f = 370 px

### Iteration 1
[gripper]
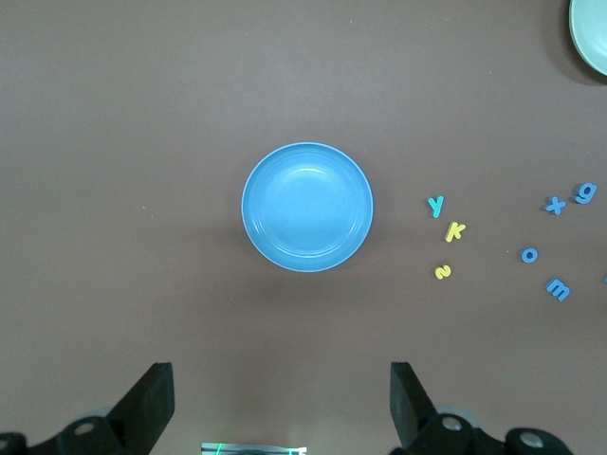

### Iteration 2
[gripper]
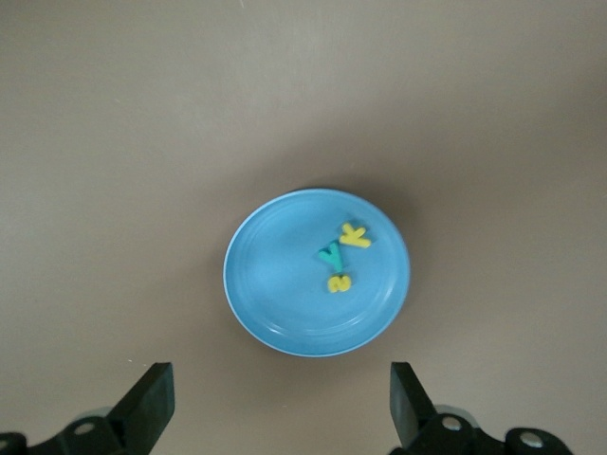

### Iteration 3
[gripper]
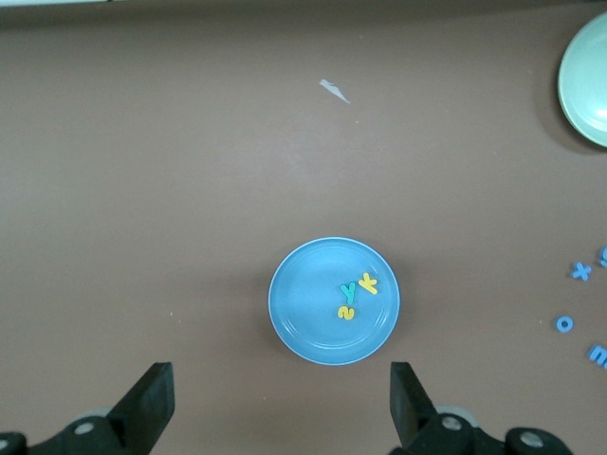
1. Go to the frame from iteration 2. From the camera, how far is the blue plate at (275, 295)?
41.5 centimeters
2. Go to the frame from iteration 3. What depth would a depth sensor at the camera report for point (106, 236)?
57.6 centimeters
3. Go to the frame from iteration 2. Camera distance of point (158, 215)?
39.3 centimeters
